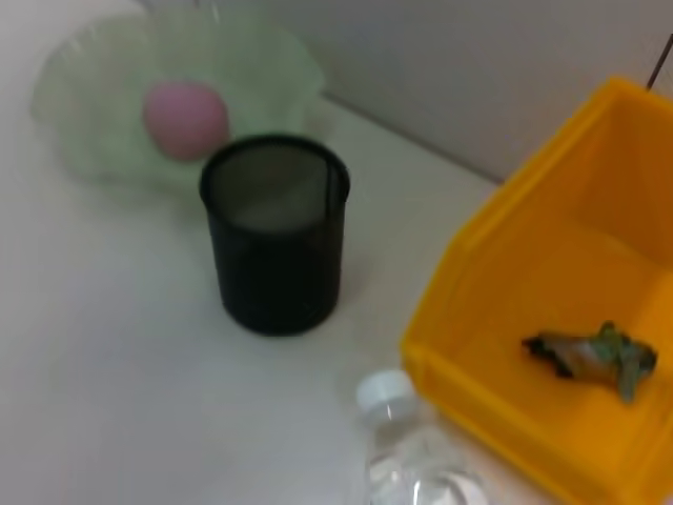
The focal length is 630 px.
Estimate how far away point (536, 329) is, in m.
0.419
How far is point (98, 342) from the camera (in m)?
0.397
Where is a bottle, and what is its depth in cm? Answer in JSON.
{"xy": [416, 467], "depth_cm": 35.3}
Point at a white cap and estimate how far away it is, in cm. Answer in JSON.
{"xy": [384, 386], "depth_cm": 35.2}
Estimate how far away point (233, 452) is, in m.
0.355
